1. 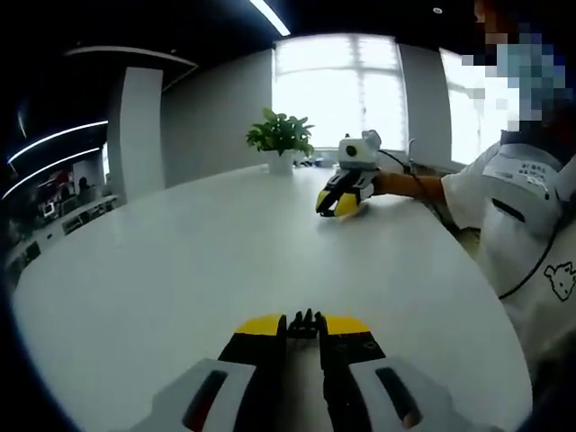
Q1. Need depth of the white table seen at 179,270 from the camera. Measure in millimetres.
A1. Approximately 191 millimeters.

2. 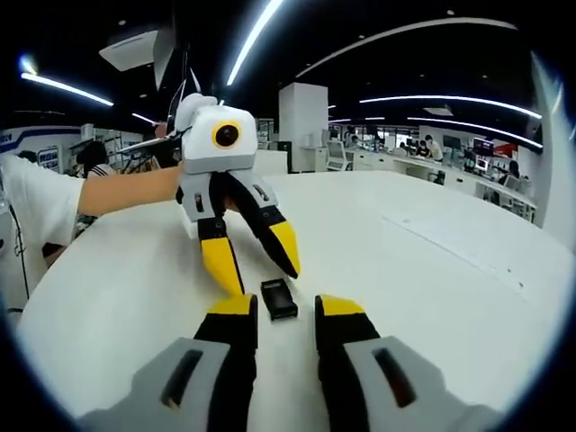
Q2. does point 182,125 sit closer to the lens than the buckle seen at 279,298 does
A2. no

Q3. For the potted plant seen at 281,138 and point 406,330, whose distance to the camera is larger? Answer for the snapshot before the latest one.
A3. The potted plant seen at 281,138, it's more distant.

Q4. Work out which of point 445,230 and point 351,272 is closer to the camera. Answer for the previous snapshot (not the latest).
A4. I'd say point 351,272.

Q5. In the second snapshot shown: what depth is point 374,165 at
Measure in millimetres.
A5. About 2536 millimeters from the camera.

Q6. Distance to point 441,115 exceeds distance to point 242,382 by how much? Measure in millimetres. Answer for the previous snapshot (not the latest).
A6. Around 1556 millimeters, I think.

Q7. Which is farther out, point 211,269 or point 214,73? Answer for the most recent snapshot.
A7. Point 214,73 is further.

